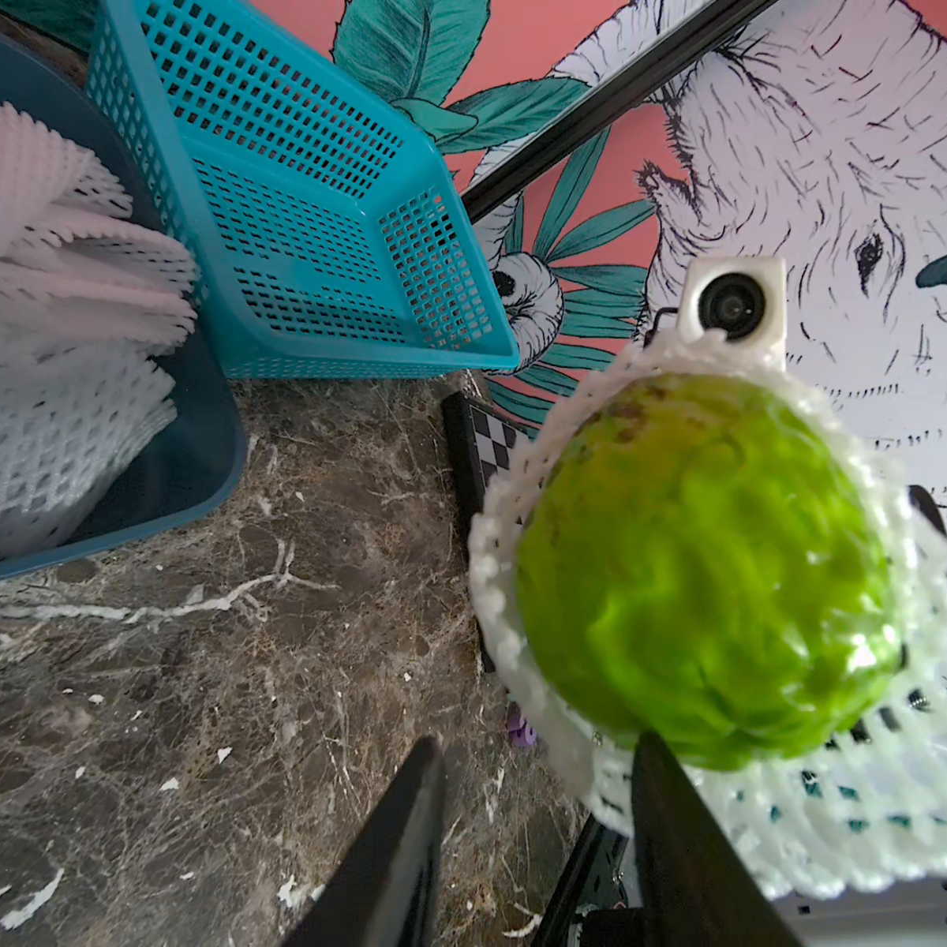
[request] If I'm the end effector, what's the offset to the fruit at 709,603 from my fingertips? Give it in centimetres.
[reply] 2.6 centimetres right; 3.4 centimetres up; 0.0 centimetres forward
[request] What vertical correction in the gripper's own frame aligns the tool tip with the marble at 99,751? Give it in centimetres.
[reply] 13.7 centimetres down
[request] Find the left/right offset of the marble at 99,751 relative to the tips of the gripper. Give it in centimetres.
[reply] 20.3 centimetres left
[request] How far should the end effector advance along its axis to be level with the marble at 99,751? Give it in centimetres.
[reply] 10.1 centimetres
